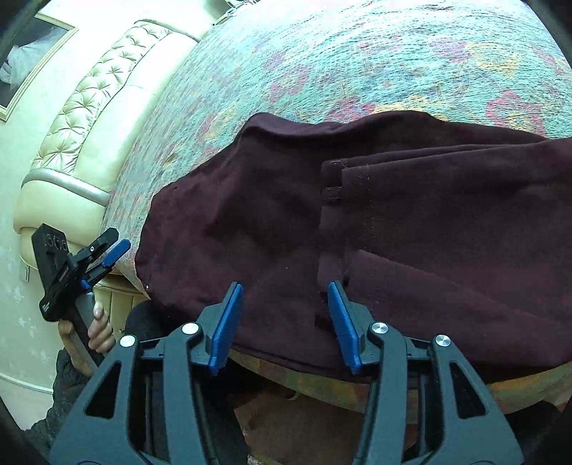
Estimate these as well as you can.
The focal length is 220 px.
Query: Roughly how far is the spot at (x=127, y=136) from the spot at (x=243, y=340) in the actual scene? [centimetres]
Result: 113.7 centimetres
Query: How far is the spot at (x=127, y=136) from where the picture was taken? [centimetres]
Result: 80.2 centimetres
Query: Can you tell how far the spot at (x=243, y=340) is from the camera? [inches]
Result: 6.4 inches
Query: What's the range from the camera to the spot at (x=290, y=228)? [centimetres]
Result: 17.3 centimetres
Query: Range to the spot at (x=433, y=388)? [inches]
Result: 1.8 inches
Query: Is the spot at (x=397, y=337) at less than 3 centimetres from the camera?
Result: no
